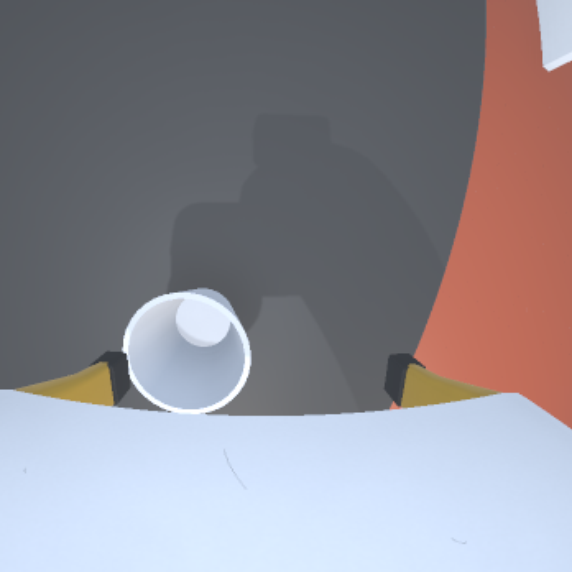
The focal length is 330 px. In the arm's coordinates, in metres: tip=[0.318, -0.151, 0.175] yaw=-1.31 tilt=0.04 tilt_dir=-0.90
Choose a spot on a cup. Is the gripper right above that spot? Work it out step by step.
Cup: at (188, 352)
Spot straight below the gripper: (250, 312)
Error right in the picture ≈ -0.044 m
Error up in the picture ≈ -0.025 m
Picture right, in the arm's axes = (cos(yaw), sin(yaw)) = (cos(-1.31), sin(-1.31)) = (0.258, -0.966)
Picture up, in the arm's axes = (-sin(yaw), cos(yaw)) = (0.966, 0.258)
Move = error right · picture right + error up · picture up = -0.044 · (0.258, -0.966) + (-0.025) · (0.966, 0.258) = (-0.036, 0.036) m
Target = tip + move = (0.318, -0.151) + (-0.036, 0.036) = (0.282, -0.115) m
Length of the move = √((-0.036)² + 0.036²) = 0.051 m
Lined up (within 0.02 m)? 0.051 ≥ 0.02, so no
